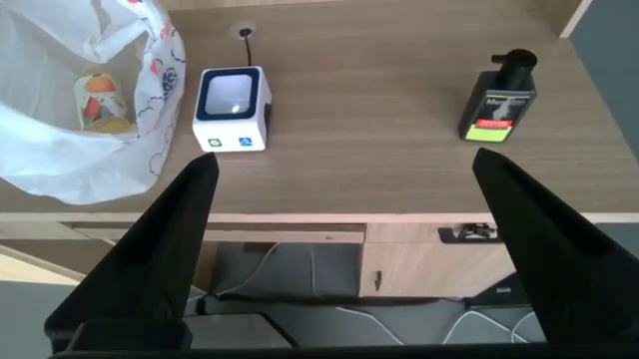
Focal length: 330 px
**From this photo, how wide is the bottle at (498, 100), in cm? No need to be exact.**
The bottle at (498, 100): about 7 cm.

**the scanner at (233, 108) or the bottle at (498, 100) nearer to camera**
The nearer one is the bottle.

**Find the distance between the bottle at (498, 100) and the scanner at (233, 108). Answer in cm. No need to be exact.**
About 34 cm apart.

